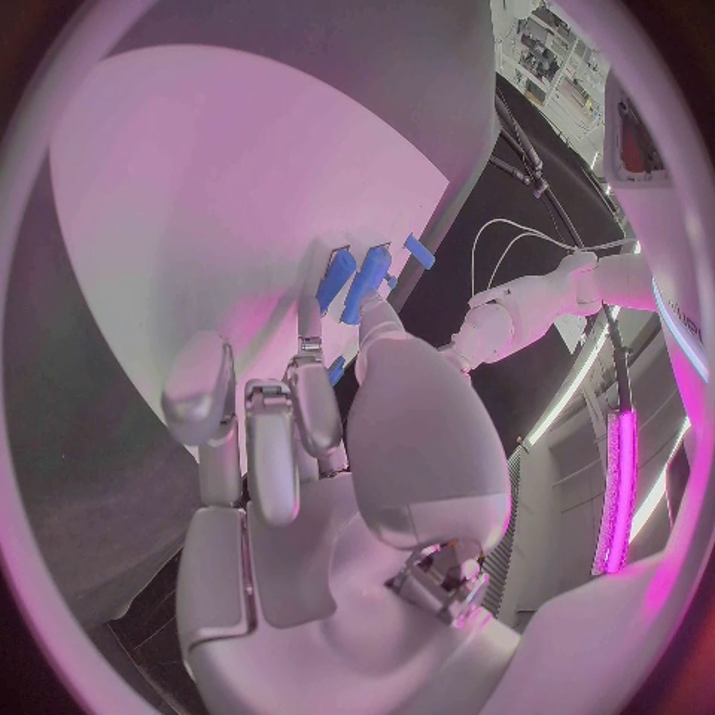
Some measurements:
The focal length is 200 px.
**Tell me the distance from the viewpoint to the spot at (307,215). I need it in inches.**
3.6

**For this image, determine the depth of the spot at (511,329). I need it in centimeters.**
28.2

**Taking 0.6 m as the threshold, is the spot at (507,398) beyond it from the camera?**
Yes.

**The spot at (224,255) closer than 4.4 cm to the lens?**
No.

